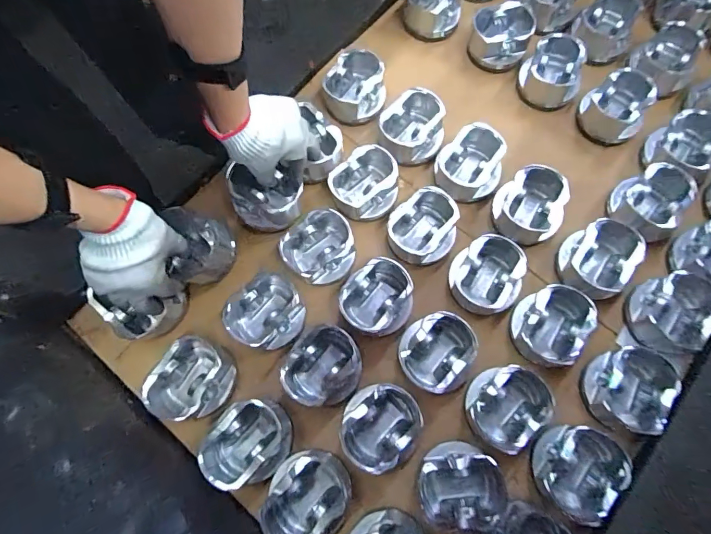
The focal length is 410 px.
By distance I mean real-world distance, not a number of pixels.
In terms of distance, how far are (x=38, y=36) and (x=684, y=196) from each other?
79.9 cm

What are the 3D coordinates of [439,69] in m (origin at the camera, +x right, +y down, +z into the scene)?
(0.147, -0.342, 0.693)

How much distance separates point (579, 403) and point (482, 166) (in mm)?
335

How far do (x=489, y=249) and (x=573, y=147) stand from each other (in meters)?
0.234

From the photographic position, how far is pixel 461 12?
68.1 centimetres

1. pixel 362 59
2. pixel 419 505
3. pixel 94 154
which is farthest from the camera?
pixel 362 59

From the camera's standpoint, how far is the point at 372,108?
2.054 ft

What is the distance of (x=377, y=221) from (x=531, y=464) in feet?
1.240

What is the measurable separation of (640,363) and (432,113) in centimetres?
44.2

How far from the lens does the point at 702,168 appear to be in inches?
20.79

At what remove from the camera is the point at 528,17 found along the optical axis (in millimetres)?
605

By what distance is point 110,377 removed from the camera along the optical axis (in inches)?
21.63

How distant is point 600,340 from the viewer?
20.80 inches

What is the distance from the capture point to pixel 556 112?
625 millimetres

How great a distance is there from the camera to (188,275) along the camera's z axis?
531 millimetres

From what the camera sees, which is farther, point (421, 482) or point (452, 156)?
point (452, 156)

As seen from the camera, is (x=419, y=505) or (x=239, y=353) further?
(x=239, y=353)

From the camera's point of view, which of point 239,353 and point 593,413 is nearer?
point 593,413

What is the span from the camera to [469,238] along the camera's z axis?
576mm

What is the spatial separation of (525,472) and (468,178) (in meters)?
0.392

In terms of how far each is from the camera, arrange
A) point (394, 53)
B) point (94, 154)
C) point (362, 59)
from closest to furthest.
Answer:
1. point (94, 154)
2. point (362, 59)
3. point (394, 53)

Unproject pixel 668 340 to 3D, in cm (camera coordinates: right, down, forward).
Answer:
(37.3, 8.7, 45.3)

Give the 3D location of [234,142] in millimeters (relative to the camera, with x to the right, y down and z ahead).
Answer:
(-130, -135, 454)
